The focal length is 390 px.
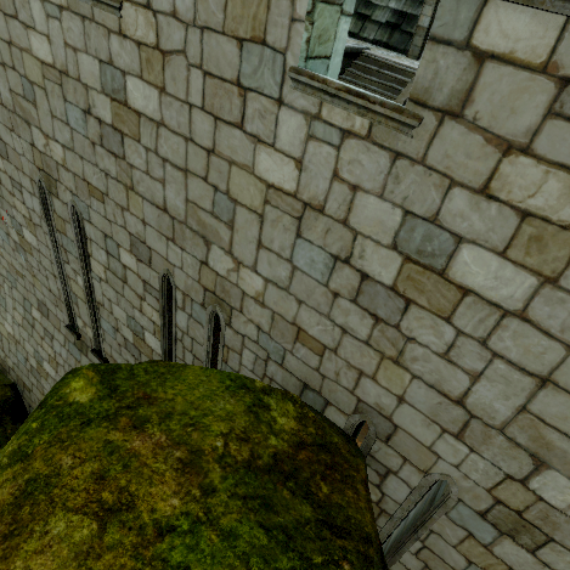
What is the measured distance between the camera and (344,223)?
3294mm

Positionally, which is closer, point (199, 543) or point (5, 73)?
point (199, 543)

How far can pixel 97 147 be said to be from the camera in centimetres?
528

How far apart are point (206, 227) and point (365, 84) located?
33.8ft

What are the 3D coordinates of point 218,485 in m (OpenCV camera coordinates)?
(-0.45, 1.39, 2.76)

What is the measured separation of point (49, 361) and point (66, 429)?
338 inches

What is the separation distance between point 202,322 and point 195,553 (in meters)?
3.35

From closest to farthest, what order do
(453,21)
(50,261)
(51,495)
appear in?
(453,21) → (51,495) → (50,261)

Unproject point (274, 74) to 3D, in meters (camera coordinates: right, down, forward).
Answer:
(-0.08, -1.70, 3.14)

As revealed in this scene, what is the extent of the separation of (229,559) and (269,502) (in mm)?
519

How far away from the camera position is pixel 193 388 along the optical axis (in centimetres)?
358

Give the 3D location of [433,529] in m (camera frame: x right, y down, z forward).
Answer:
(1.65, 2.69, 4.19)

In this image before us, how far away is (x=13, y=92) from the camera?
6129mm

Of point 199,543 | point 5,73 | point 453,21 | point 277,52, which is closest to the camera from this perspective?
point 453,21

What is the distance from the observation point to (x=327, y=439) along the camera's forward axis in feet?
12.7

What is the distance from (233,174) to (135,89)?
1549mm

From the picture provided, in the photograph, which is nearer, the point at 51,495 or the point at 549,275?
the point at 549,275

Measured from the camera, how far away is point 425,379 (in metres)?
3.41

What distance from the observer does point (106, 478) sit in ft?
8.91

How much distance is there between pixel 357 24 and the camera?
49.7ft

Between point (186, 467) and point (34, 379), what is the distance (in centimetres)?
1053

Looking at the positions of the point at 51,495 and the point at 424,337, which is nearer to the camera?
the point at 51,495

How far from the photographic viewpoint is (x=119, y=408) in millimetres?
3205
